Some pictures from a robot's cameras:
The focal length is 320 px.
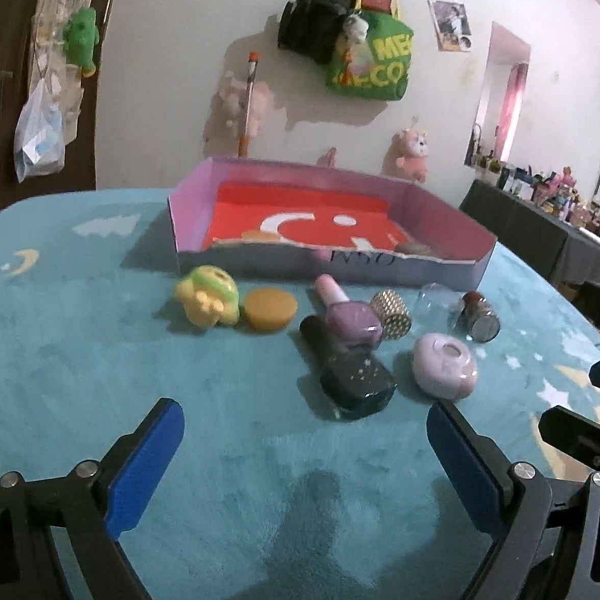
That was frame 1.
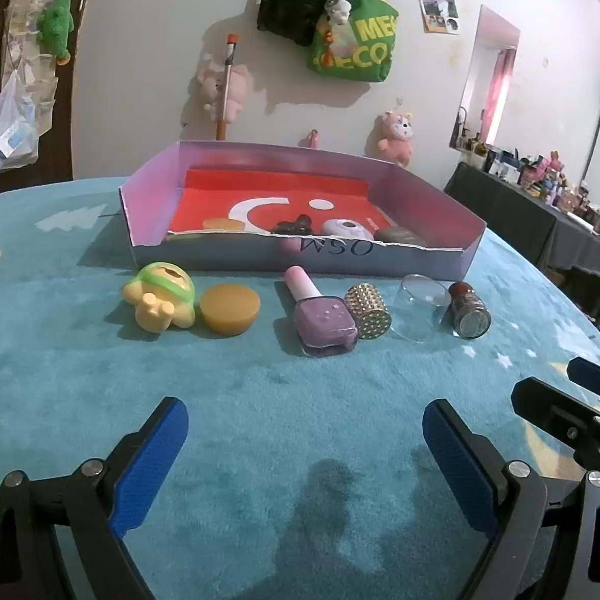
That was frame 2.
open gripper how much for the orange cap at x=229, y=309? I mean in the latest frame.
About 3.6 centimeters
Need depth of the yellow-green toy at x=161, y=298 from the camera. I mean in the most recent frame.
About 16.6 centimeters
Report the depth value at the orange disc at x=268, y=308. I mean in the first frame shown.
About 21.2 centimeters
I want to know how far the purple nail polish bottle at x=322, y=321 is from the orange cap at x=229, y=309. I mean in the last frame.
About 5.5 centimeters
